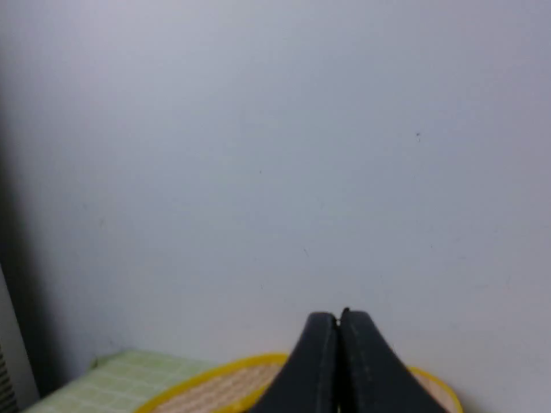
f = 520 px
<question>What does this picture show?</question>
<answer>A plain pale wall fills most of the view, with a dark gripper at the bottom in front of a yellow-rimmed object and a pale green surface.</answer>
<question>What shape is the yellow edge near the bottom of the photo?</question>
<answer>Curved, like an arc</answer>
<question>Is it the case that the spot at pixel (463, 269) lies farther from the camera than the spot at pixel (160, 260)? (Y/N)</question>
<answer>N</answer>
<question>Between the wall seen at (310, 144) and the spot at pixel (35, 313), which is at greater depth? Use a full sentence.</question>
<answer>Of the wall seen at (310, 144) and the spot at pixel (35, 313), the one with the larger depth is the spot at pixel (35, 313).</answer>
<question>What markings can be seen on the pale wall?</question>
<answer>Small dark specks</answer>
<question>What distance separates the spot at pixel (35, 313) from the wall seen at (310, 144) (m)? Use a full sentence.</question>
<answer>The spot at pixel (35, 313) and the wall seen at (310, 144) sit about 0.967 m from each other.</answer>
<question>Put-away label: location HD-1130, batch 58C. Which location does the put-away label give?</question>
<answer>The label gives the location as HD-1130.</answer>
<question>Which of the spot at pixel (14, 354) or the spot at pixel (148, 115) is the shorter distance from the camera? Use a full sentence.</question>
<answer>Measured from the camera, the closer of the spot at pixel (14, 354) and the spot at pixel (148, 115) is the spot at pixel (148, 115).</answer>
